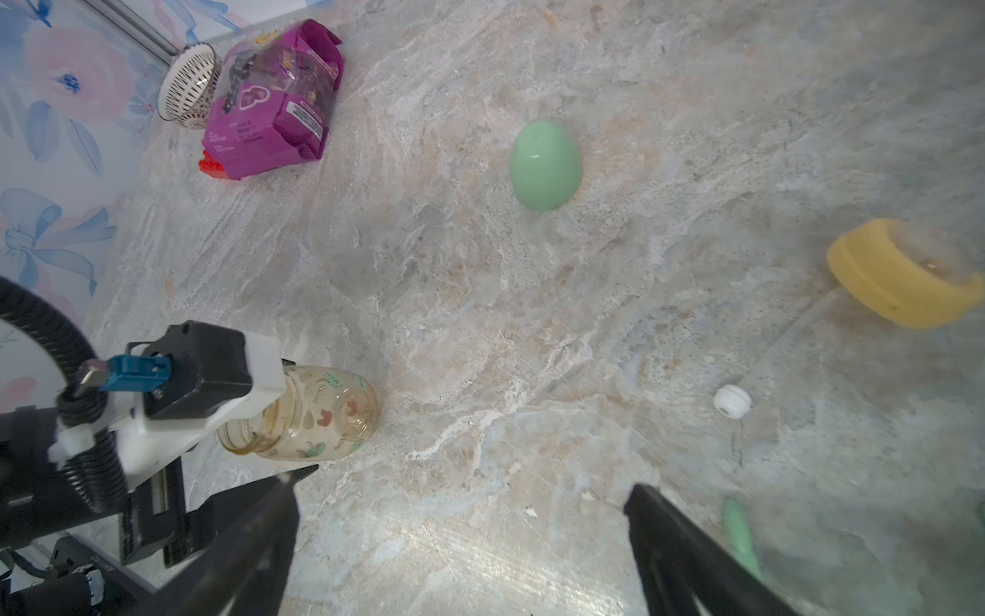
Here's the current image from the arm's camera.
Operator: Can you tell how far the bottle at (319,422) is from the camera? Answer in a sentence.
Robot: The range from the camera to the bottle at (319,422) is 25.7 cm.
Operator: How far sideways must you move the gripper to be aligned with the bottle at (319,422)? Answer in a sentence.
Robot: With respect to the gripper tips, the lateral displacement of the bottle at (319,422) is 11.4 cm left.
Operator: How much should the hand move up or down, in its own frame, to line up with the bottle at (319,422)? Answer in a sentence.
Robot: In the gripper's frame, the vertical correction needed to align with the bottle at (319,422) is 9.7 cm down.
